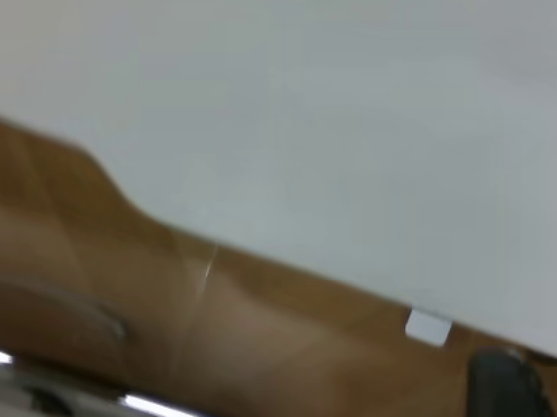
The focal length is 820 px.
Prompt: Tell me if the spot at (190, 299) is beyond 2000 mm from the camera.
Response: no

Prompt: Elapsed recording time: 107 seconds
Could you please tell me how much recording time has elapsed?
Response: The elapsed recording time is 107 seconds.

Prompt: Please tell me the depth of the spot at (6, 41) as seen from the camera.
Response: around 441 mm

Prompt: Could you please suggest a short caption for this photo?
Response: Pale sheet over a brown surface

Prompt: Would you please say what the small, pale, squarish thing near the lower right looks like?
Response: A small white tab or block

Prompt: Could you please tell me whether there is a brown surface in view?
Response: Yes, there is a brown surface in view.

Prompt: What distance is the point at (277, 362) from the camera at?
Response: around 1256 mm

